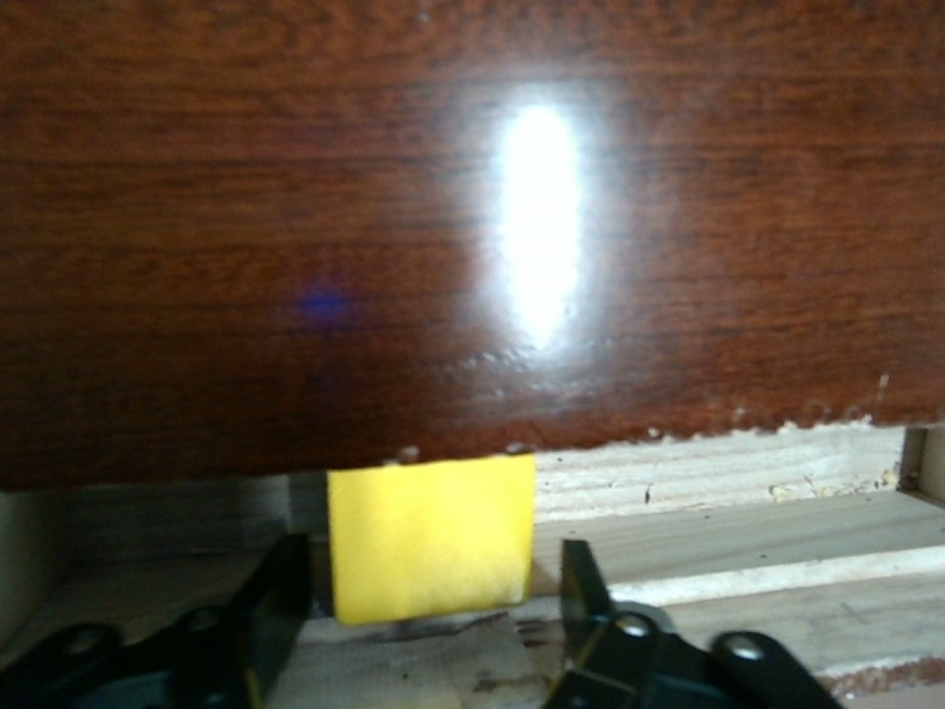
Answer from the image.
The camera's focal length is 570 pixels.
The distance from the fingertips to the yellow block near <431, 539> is 3 centimetres.
